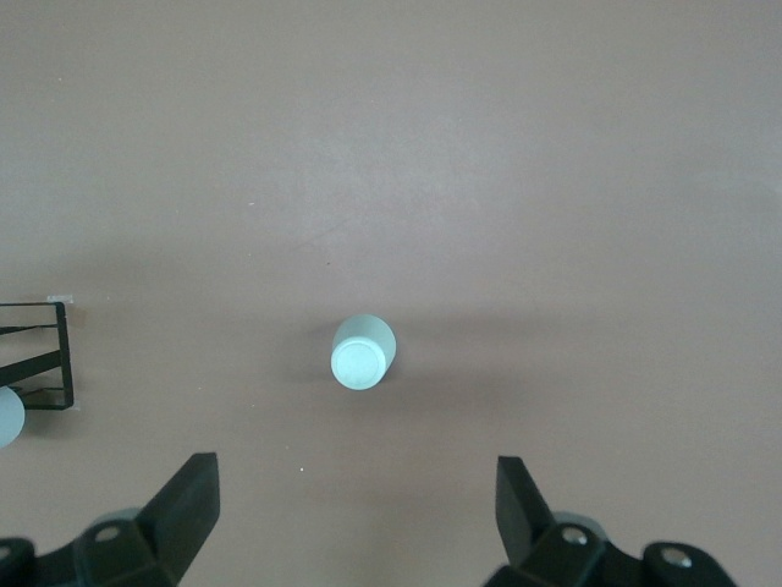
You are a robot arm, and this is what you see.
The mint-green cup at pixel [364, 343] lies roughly 31 centimeters from the fingertips.
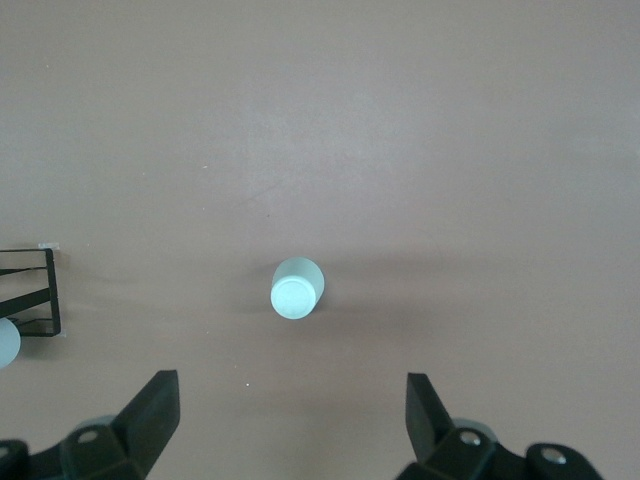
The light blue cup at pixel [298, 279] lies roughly 31 centimeters from the fingertips.
